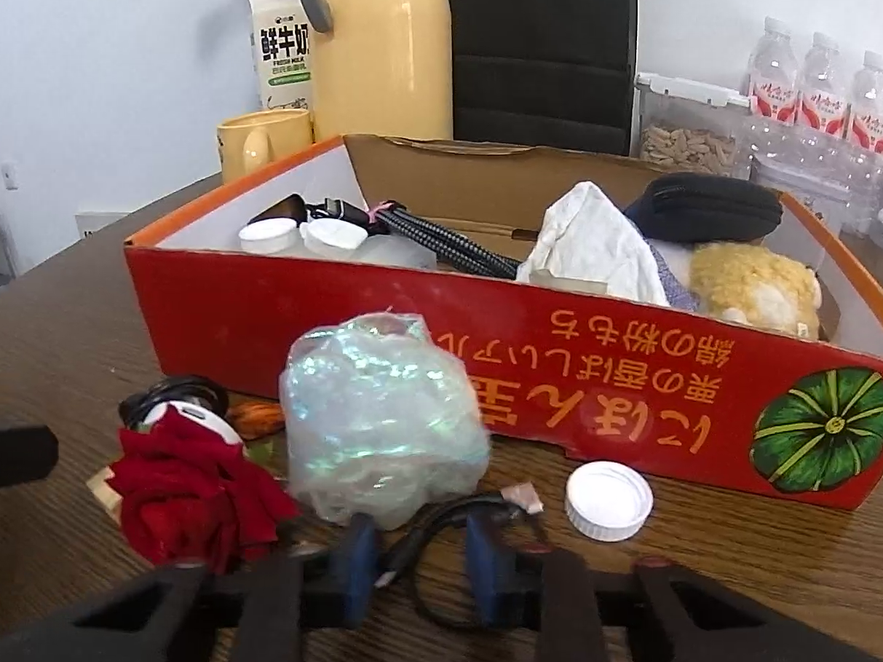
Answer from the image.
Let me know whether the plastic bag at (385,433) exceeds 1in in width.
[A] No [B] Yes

[B]

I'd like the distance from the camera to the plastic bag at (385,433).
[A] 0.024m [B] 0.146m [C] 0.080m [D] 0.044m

[B]

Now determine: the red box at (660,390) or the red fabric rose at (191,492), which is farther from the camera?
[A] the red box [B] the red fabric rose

[A]

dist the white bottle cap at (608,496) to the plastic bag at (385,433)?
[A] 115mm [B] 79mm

[B]

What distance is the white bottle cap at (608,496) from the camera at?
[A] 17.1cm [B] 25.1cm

[A]

